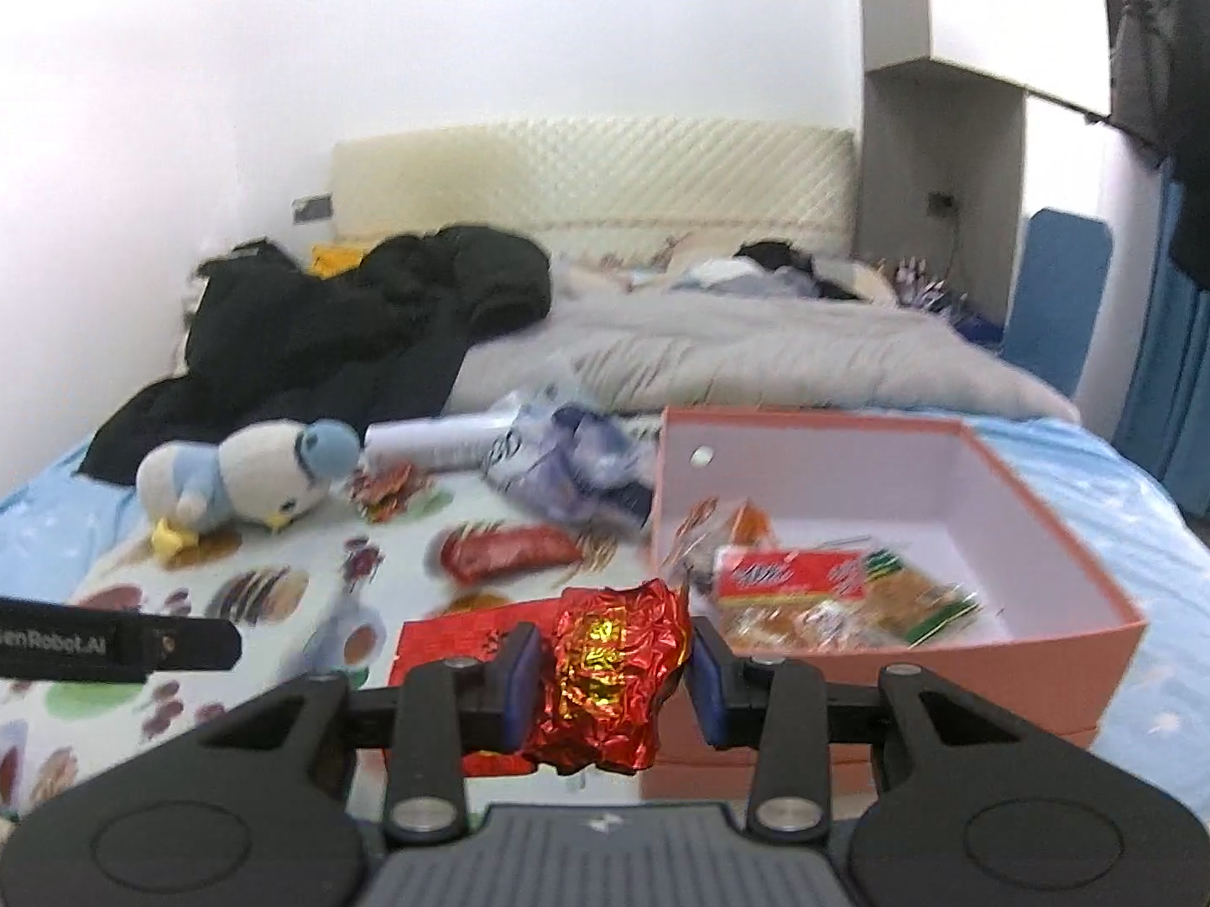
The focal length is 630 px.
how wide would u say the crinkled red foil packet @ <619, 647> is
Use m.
0.025 m
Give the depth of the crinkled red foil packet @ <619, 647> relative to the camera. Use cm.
12.9 cm
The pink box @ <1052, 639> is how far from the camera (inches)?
10.2 in
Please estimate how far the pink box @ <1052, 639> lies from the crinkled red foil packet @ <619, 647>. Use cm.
27.0 cm
